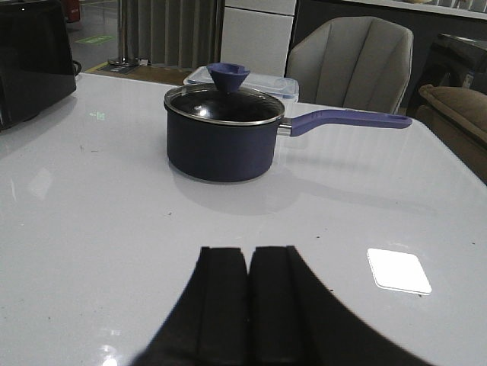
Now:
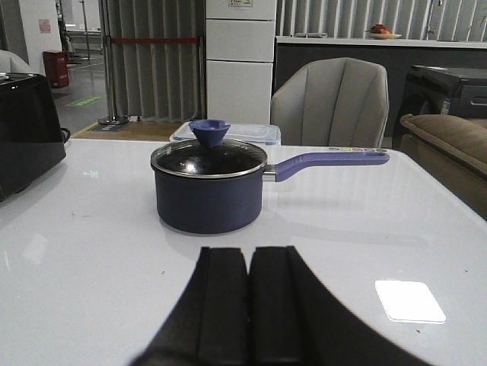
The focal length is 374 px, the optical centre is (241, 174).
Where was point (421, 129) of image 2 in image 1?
[439, 101]
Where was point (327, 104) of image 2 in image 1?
[347, 64]
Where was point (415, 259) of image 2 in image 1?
[422, 227]
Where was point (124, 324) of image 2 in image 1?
[129, 258]
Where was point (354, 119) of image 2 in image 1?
[372, 83]
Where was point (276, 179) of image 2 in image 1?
[291, 133]
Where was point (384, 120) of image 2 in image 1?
[404, 87]
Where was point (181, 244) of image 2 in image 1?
[189, 188]
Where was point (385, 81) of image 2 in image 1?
[410, 46]
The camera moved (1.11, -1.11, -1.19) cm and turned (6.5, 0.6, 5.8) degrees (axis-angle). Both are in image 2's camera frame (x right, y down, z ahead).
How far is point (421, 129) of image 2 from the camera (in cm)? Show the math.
In image 1: (439, 101)
Lens distortion: small
Corrected for the turn = (439, 101) rotated by (-6.5, -0.6, -5.8) degrees = (424, 126)
Shift in x = 424 - 421 = 3 px, too small to triangulate
Depth ≈ 166.8 cm
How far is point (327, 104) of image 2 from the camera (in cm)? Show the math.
In image 1: (347, 64)
Lens distortion: small
Corrected for the turn = (347, 64) rotated by (-6.5, -0.6, -5.8) degrees = (331, 99)
Shift in y = 99 - 104 = -5 px, too small to triangulate
Depth ≈ 170.6 cm
